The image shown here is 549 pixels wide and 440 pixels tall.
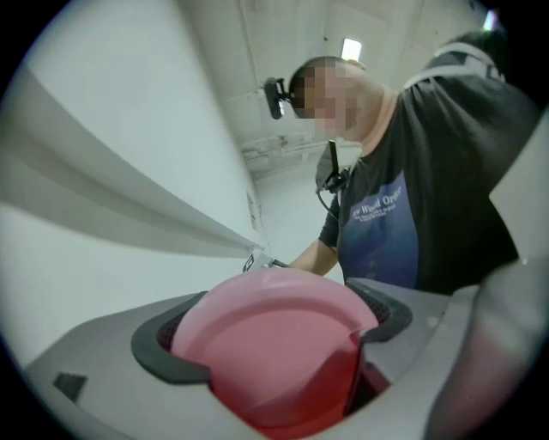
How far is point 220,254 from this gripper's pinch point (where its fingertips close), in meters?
0.951

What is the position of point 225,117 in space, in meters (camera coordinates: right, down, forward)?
(-0.542, -1.058, 1.096)

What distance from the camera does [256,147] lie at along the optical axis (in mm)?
2217

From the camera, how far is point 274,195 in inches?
107.78

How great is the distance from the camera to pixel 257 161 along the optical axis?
2.540 meters

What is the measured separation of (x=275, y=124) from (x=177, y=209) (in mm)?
2077

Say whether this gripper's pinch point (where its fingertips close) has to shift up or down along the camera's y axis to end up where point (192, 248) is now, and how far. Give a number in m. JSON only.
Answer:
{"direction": "down", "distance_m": 0.113}

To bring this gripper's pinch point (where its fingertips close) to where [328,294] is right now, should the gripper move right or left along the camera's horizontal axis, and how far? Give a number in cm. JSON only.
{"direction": "right", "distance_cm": 2.3}

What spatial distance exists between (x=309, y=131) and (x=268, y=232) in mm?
2140

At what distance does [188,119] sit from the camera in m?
0.448

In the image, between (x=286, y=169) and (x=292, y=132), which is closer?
(x=292, y=132)

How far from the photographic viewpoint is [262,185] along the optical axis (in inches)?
110.65

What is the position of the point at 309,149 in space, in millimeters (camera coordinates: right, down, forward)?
(728, -1564, 2669)

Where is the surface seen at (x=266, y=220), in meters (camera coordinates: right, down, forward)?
(-0.215, 0.042, 2.607)

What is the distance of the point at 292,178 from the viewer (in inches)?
111.00

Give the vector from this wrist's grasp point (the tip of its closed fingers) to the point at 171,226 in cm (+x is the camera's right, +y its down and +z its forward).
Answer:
(-49.7, -1.6, 39.6)

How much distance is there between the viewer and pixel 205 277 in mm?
667

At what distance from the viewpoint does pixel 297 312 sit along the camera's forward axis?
0.211 feet

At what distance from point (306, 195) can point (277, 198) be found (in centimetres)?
62.7

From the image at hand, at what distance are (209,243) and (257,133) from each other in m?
1.981

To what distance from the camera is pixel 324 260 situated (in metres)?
0.423

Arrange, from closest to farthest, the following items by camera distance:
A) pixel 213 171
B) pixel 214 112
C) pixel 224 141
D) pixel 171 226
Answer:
pixel 171 226
pixel 213 171
pixel 214 112
pixel 224 141

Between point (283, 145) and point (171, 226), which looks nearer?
point (171, 226)

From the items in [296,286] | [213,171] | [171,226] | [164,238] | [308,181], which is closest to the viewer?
[296,286]

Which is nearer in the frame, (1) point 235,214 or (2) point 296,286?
(2) point 296,286

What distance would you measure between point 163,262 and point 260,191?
8.184 ft
